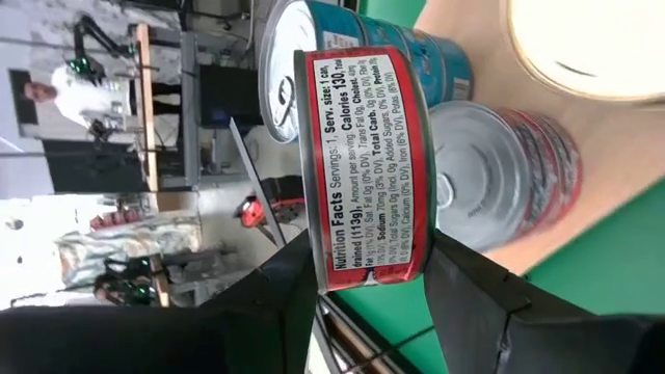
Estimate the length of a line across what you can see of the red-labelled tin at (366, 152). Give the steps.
Physical size ~ 6.5 cm
Opposite edges: (356, 48), (379, 283)
Size in pixels = sqrt((379 - 356)**2 + (283 - 48)**2) = 236 px
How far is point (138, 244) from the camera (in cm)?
347.0
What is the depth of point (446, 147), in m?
0.18
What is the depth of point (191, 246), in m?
3.66
